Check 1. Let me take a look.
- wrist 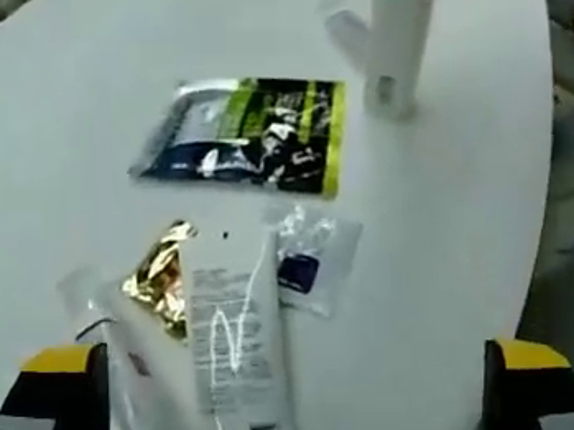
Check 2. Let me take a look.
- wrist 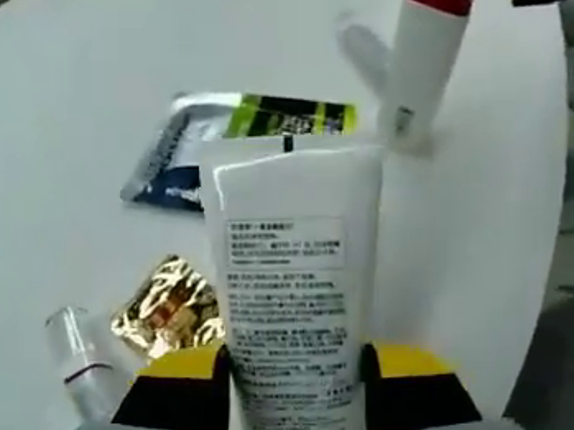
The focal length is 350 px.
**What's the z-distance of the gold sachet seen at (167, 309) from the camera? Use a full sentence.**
The depth of the gold sachet seen at (167, 309) is 196 millimeters.

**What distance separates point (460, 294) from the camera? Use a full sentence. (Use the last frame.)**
Point (460, 294) appears at a camera distance of 196 millimeters.

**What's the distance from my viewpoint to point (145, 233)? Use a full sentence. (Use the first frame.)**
The distance from the camera to point (145, 233) is 229 millimeters.

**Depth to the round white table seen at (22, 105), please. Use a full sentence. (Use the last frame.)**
Judging by eye, the round white table seen at (22, 105) is 303 millimeters from the camera.

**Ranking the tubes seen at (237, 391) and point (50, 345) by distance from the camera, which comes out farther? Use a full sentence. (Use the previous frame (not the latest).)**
Of the tubes seen at (237, 391) and point (50, 345), the one sitting further away is point (50, 345).

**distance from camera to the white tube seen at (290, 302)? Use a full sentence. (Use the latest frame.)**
The picture puts the white tube seen at (290, 302) at a depth of 93 millimeters.

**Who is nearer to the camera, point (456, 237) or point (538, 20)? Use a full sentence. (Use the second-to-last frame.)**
Between point (456, 237) and point (538, 20), the one closer to the camera is point (456, 237).

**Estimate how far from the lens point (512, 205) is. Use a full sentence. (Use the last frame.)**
Point (512, 205) appears at a camera distance of 226 millimeters.

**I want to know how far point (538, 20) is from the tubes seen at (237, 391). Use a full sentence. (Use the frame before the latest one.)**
From point (538, 20) to the tubes seen at (237, 391) it is 596 millimeters.

